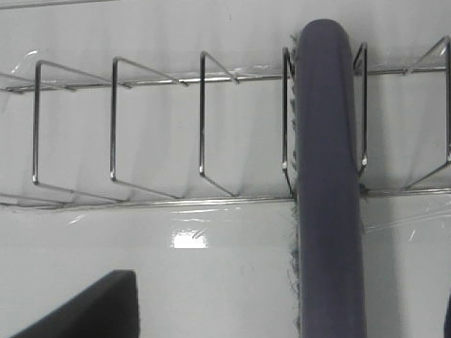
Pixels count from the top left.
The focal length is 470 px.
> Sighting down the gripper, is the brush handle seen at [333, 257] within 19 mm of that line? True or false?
False
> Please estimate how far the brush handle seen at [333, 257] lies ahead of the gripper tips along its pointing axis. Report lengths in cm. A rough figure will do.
Something like 9 cm.
